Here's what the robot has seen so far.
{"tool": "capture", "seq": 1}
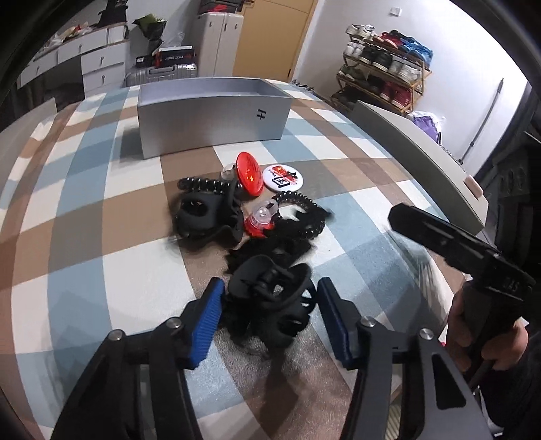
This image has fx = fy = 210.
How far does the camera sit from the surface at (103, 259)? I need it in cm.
11.7 centimeters.
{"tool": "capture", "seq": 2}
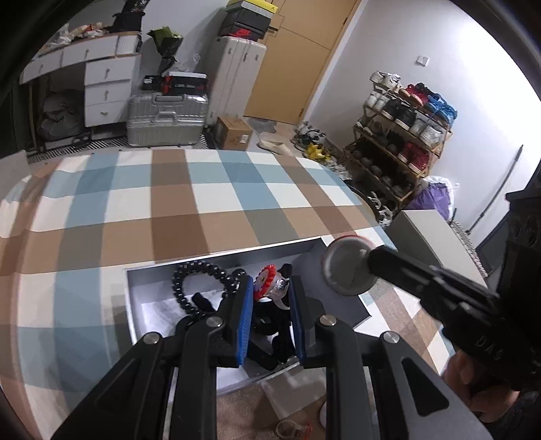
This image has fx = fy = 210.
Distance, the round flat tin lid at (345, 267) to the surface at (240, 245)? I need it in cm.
14.4 centimeters.
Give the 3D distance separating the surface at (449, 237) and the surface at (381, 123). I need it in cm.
121.0 centimeters.
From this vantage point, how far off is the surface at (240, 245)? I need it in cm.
24.7 centimeters.
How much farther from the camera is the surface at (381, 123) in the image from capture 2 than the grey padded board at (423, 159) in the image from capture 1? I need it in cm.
93.9 centimeters.
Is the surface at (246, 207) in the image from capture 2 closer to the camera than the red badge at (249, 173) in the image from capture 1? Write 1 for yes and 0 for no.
0
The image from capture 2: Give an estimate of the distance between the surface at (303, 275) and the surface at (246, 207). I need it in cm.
13.0 centimeters.
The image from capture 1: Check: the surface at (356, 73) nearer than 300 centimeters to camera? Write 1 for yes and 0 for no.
1
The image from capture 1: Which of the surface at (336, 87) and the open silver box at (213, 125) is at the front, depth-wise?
The open silver box at (213, 125).
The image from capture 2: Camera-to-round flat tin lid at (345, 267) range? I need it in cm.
13.2 centimeters.
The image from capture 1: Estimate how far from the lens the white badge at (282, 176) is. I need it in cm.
20.7 centimeters.
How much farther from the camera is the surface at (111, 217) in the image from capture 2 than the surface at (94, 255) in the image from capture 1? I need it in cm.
8.5 centimeters.
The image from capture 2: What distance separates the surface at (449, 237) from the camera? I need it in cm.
44.7 centimeters.
